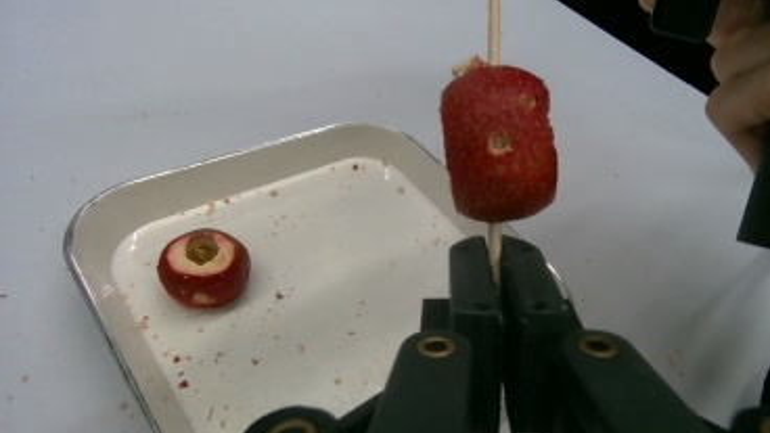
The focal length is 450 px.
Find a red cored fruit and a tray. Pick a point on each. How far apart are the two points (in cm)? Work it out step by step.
Red cored fruit: pixel (204, 258), depth ≈ 16.5 cm
Tray: pixel (331, 199), depth ≈ 21.5 cm
Offset in the image plane ≈ 4.4 cm
Depth offset = 21.5 - 16.5 = 5.0 cm
Total distance = sqrt(offset in the image plane^2 + depth offset^2) = sqrt(4.4^2 + 5.0^2) = 6.7 cm
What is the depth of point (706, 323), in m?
0.224
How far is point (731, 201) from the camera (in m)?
0.305
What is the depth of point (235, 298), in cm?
16.6
